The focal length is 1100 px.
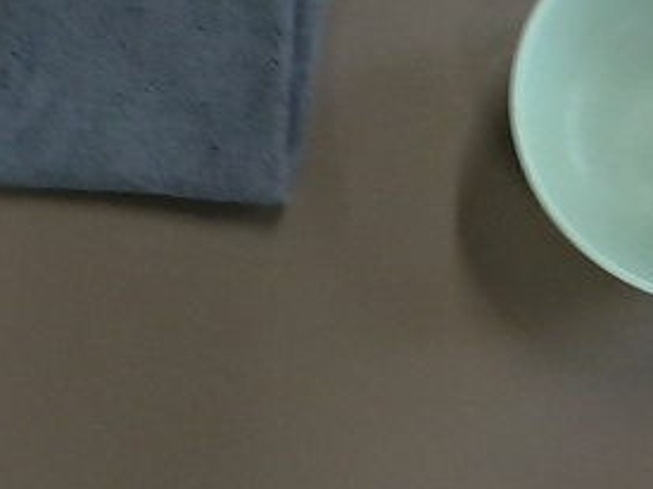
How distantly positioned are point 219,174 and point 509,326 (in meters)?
0.119

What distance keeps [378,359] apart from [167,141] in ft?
0.365

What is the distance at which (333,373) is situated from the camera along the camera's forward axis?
15.82 inches

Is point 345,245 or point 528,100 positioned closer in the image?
point 528,100

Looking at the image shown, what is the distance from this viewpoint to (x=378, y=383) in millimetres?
401

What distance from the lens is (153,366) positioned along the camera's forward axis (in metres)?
0.404

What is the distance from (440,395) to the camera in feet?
1.313

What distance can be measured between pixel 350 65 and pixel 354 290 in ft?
0.280

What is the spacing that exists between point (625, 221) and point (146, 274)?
0.175 m

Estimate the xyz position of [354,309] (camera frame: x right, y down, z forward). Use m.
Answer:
(0.010, 0.024, 0.404)

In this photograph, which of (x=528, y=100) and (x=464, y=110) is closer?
(x=528, y=100)

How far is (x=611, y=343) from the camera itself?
40.1 cm

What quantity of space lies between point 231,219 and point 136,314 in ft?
0.161

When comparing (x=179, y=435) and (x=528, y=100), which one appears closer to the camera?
(x=528, y=100)

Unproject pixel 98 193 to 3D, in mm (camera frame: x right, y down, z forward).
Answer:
(-86, -19, 411)

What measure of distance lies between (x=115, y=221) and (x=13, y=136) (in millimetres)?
50

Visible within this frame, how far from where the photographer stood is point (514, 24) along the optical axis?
1.362 ft

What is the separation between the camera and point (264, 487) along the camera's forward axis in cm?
39.8

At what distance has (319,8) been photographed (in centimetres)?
41.2

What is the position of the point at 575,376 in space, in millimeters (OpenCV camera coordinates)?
(89, 47, 400)

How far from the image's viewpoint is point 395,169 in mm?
410
